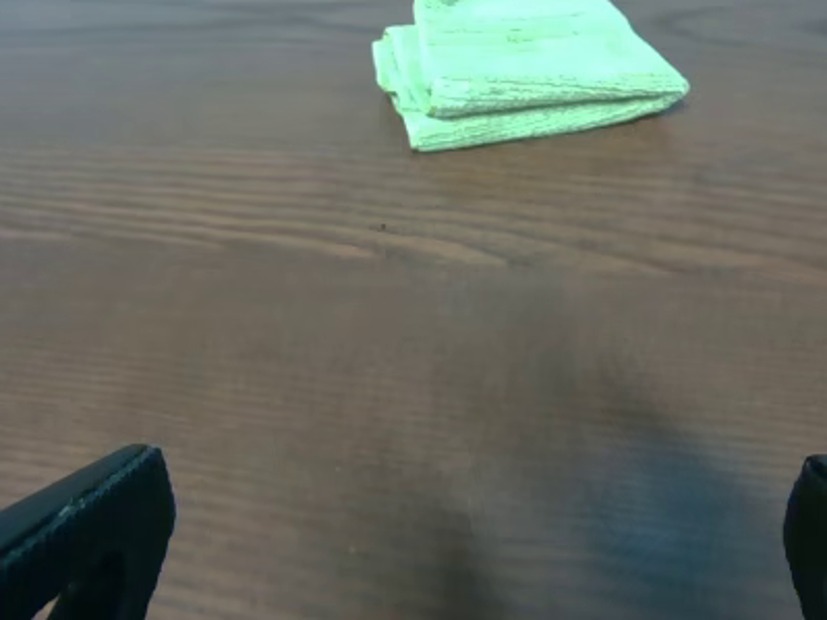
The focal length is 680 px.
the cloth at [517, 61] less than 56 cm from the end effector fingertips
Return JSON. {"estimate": true}
